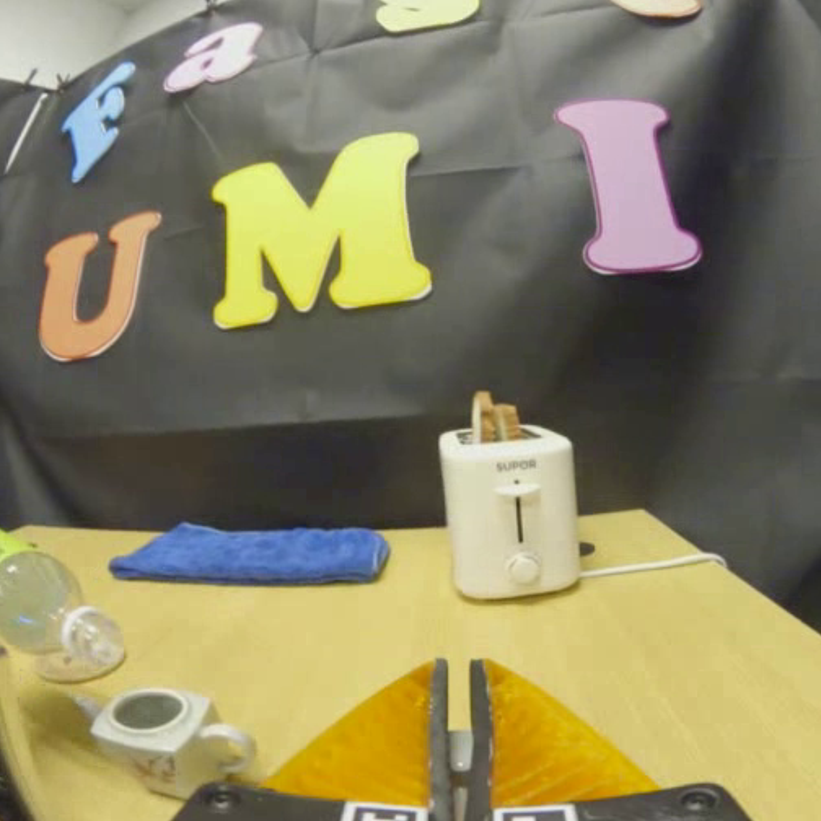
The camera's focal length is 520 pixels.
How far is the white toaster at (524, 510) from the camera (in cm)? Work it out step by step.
Real span ≈ 12.0 cm
Endpoints: (447, 516), (575, 507)
Apparent span = √((575 - 447)² + (516 - 507)²) = 128 px
Distance = focal length × real span / apparent span = 520 × 12.0 / 128 = 48.8 cm
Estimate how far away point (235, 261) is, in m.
0.73
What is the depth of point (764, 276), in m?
0.59
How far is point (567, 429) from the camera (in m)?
0.70
